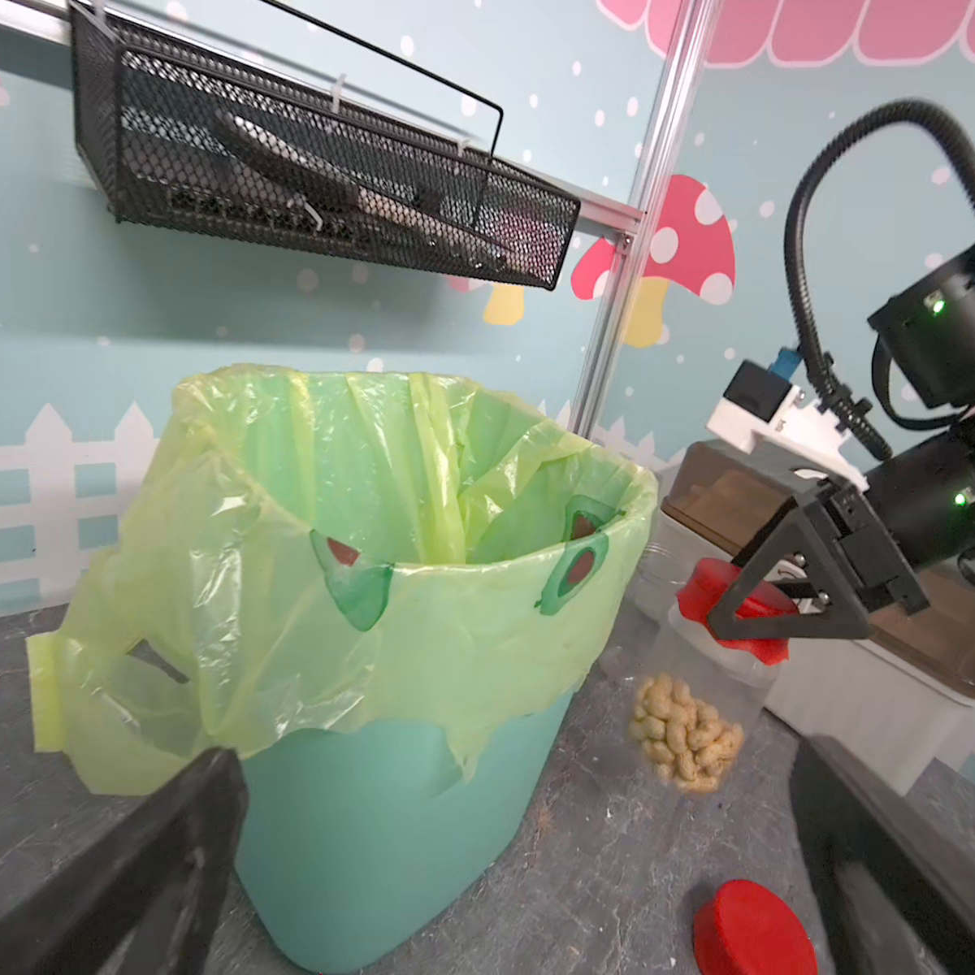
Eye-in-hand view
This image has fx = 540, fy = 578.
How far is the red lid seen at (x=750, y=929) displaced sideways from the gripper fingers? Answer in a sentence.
In the left-right direction, the red lid seen at (x=750, y=929) is displaced from the claw by 0.149m right.
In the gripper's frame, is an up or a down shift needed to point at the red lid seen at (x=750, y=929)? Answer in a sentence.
In the gripper's own frame, pointing straight at the red lid seen at (x=750, y=929) requires the gripper to move down.
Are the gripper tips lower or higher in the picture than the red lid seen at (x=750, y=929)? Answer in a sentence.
In the picture, the gripper tips appear higher than the red lid seen at (x=750, y=929).
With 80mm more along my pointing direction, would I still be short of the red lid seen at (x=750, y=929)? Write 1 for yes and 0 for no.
1
